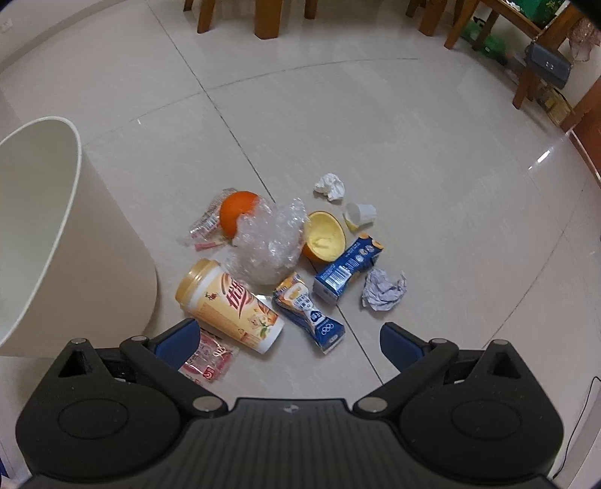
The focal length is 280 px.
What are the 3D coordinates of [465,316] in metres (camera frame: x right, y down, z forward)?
(0.318, 0.100, 0.429)

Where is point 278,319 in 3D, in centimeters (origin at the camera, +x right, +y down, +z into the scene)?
(-1.6, 7.4, 35.4)

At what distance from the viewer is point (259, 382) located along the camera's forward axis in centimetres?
36.5

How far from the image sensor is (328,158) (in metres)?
0.508

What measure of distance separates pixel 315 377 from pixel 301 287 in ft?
0.430

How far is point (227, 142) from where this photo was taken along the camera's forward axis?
0.501 metres

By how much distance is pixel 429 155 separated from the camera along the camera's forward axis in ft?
1.793

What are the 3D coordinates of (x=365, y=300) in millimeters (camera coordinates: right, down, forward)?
(113, 59, 410)

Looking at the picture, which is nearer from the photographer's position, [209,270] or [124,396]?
[124,396]

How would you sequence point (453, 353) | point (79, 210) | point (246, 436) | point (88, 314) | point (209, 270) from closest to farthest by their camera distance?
point (246, 436) < point (453, 353) < point (79, 210) < point (88, 314) < point (209, 270)

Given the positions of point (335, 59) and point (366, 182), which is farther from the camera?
point (335, 59)

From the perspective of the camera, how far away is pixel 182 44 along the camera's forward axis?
2.095 feet

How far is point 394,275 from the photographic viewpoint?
17.31 inches

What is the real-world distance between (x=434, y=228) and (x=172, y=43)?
93.4 cm

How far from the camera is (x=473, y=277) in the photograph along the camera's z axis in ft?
1.497

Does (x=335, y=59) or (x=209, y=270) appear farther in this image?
(x=335, y=59)

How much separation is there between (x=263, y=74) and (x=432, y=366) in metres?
0.734

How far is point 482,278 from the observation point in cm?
45.8

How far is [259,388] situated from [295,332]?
0.316ft

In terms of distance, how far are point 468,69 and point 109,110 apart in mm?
1307

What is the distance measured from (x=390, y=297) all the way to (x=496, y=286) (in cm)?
27.4

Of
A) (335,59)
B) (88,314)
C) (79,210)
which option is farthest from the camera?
(335,59)

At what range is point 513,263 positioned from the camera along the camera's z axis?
47.9 cm
